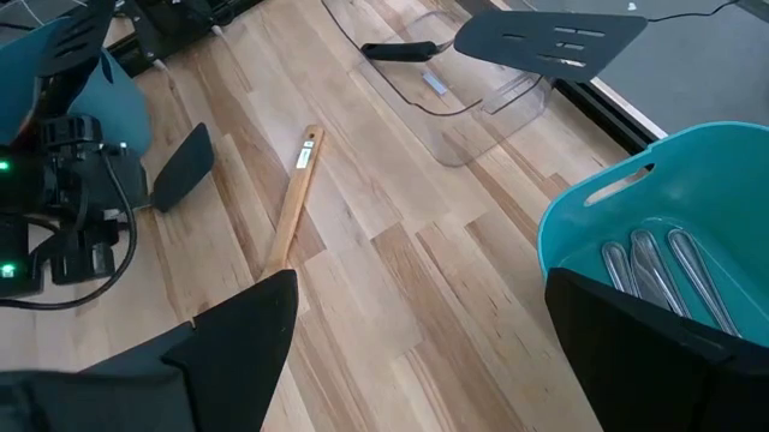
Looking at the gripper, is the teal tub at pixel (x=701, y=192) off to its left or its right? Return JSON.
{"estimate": "right"}
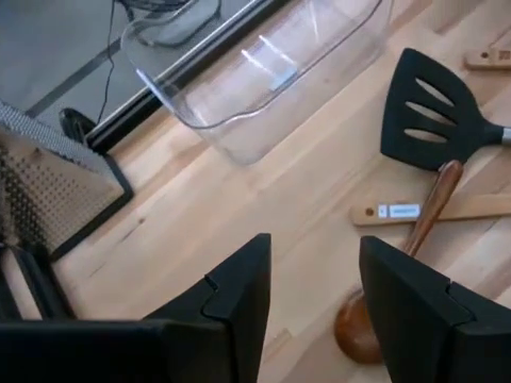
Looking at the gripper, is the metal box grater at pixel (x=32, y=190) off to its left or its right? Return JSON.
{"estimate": "left"}
